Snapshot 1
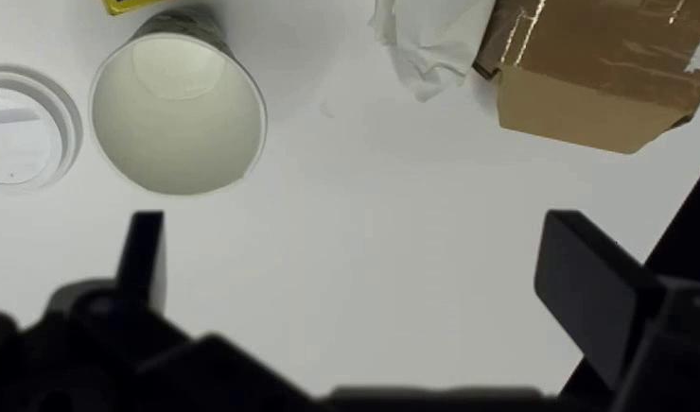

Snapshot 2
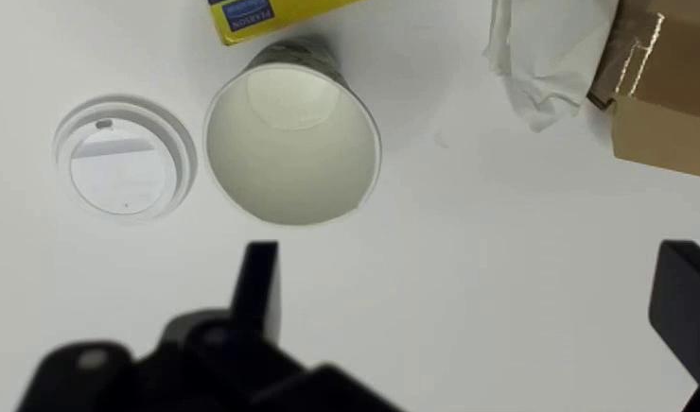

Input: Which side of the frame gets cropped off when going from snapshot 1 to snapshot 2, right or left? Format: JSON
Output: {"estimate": "right"}
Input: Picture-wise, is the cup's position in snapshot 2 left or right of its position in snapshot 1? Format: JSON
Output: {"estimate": "right"}
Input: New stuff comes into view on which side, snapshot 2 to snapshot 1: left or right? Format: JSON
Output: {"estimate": "right"}
